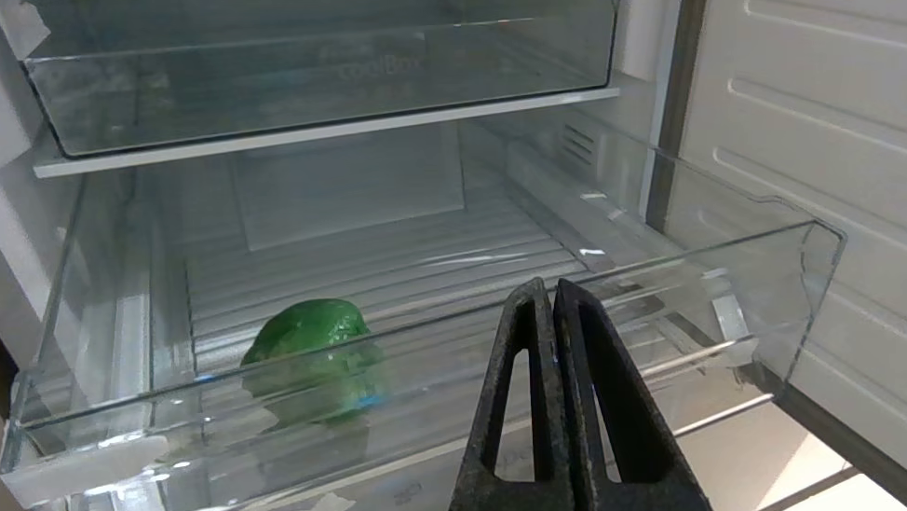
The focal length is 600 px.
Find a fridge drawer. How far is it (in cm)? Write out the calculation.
Location: (189, 61)
Opposite edges: (25, 68), (609, 68)
Apparent size = 609 - 25 = 584 px
Real size ≈ 38.0 cm
Depth = focal length · real size / apparent size = 600 · 38.0 / 584 = 39.0 cm
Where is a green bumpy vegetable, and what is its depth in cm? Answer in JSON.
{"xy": [314, 328], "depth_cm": 34.9}
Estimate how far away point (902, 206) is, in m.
0.336
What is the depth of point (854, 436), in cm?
40.0
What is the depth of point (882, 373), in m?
0.372
